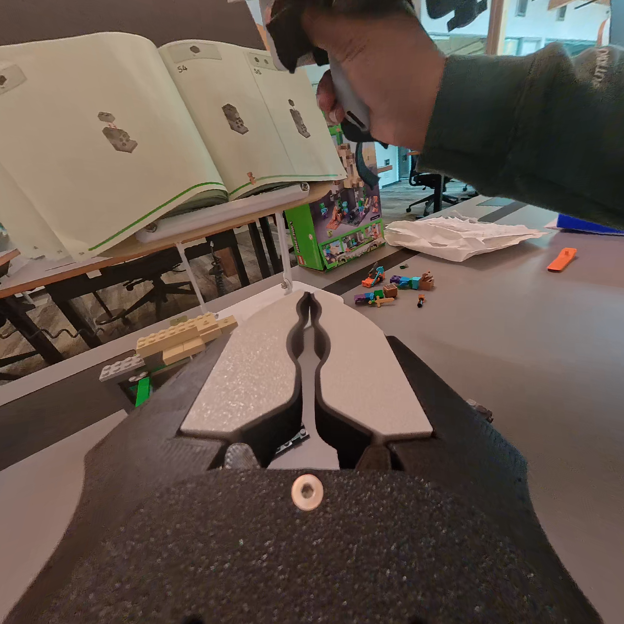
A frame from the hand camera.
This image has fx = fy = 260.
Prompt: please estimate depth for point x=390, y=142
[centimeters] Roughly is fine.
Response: Maybe 22 centimeters.

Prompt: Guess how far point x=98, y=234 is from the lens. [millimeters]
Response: Close to 238 millimeters.

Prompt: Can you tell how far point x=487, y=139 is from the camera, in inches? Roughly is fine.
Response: Approximately 7 inches.

